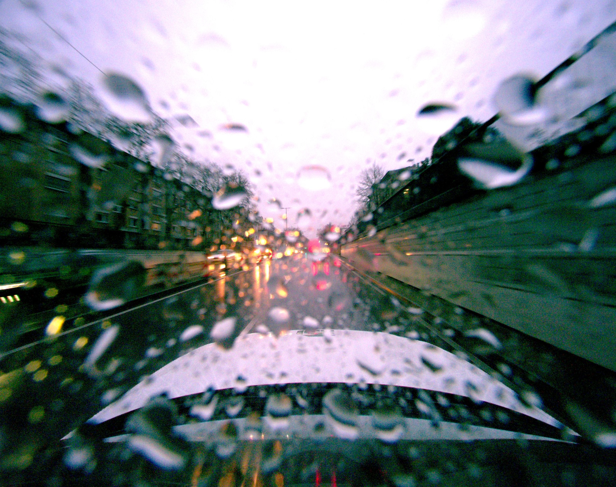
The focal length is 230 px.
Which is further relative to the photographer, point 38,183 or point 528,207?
point 38,183

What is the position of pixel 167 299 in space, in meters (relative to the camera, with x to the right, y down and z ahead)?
(-5.11, 2.01, 8.15)

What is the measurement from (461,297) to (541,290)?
5.29 ft

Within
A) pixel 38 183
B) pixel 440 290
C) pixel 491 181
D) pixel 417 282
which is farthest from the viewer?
pixel 38 183

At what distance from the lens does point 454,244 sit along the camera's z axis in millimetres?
4857

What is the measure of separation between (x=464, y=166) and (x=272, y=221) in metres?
21.3

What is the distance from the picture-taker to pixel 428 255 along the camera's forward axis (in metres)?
5.91

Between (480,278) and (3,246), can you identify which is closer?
(480,278)

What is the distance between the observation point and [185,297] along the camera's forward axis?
8.42 m

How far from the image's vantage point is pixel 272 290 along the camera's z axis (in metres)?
24.3

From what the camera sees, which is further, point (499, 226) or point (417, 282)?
point (417, 282)

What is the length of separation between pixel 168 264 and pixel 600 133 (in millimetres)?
10145

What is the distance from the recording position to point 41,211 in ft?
75.9

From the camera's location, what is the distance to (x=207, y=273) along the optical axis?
405 inches

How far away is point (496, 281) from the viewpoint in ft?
12.2

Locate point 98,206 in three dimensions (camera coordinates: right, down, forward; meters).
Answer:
(-26.99, -4.43, 29.09)

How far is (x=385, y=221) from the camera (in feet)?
29.6

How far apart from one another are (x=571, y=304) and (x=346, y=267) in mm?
13372

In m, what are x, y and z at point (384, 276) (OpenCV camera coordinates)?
(3.03, 1.45, 9.72)

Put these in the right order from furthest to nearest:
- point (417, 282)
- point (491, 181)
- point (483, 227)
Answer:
1. point (417, 282)
2. point (483, 227)
3. point (491, 181)

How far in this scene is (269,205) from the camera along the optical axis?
20003 millimetres

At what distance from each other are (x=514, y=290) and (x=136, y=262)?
402 inches

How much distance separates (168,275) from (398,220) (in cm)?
828
